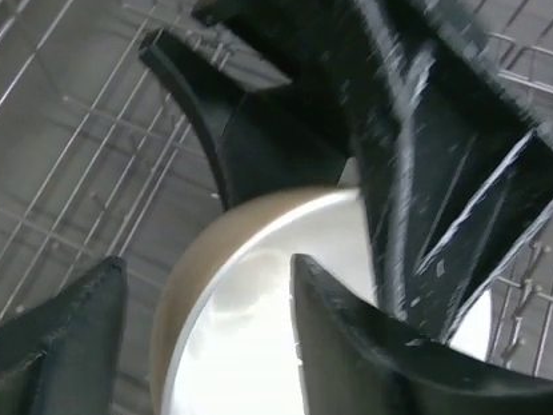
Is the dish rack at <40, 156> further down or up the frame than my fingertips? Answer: up
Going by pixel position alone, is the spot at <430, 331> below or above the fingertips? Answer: below
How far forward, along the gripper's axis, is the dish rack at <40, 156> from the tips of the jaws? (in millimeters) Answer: 244 millimeters
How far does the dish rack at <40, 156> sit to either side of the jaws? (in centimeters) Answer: left 14.7 centimeters
